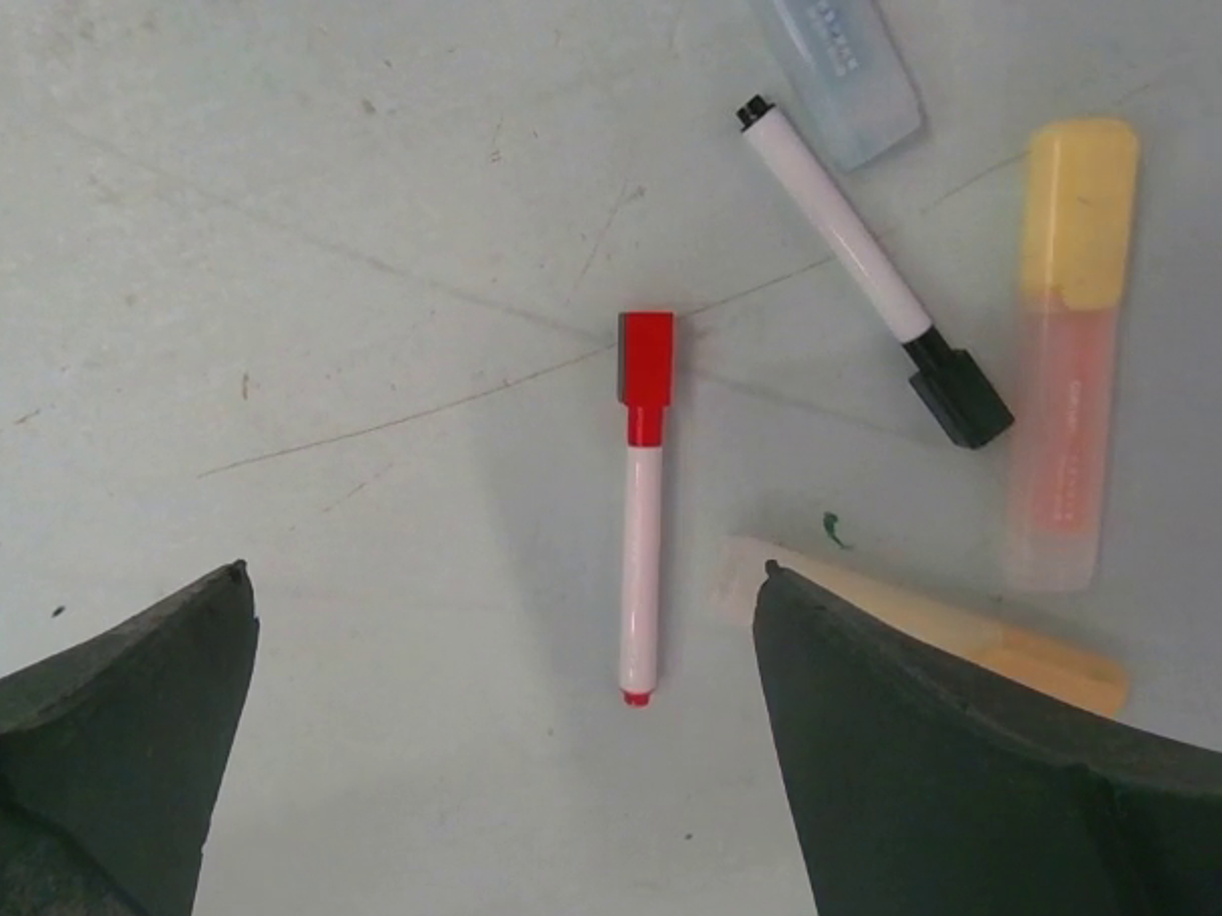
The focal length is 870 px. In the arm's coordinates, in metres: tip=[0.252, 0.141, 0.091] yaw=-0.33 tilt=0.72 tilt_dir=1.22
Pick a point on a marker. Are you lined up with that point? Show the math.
Marker: pixel (953, 387)
Going straight down, the gripper lands at: (497, 494)
Error right in the picture ~ 0.114 m
Error up in the picture ~ 0.029 m
Picture right, in the arm's axes = (cos(yaw), sin(yaw)) = (cos(-0.33), sin(-0.33)) = (0.946, -0.324)
Picture up, in the arm's axes = (-sin(yaw), cos(yaw)) = (0.324, 0.946)
Move = error right * picture right + error up * picture up = 0.114 * (0.946, -0.324) + 0.029 * (0.324, 0.946) = (0.117, -0.010) m
New position = tip + move = (0.252, 0.141) + (0.117, -0.010) = (0.369, 0.131) m
Length of the move = sqrt(0.117**2 + (-0.010)**2) = 0.117 m
Lined up (within 0.02 m)? 0.117 >= 0.02, so no
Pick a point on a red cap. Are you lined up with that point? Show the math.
Red cap: pixel (645, 327)
Going straight down, the gripper lands at: (497, 494)
Error right in the picture ~ 0.036 m
Error up in the picture ~ 0.044 m
Picture right, in the arm's axes = (cos(yaw), sin(yaw)) = (cos(-0.33), sin(-0.33)) = (0.946, -0.324)
Picture up, in the arm's axes = (-sin(yaw), cos(yaw)) = (0.324, 0.946)
Move = error right * picture right + error up * picture up = 0.036 * (0.946, -0.324) + 0.044 * (0.324, 0.946) = (0.048, 0.030) m
New position = tip + move = (0.252, 0.141) + (0.048, 0.030) = (0.300, 0.171) m
Length of the move = sqrt(0.048**2 + 0.030**2) = 0.057 m
Lined up (within 0.02 m)? 0.057 >= 0.02, so no
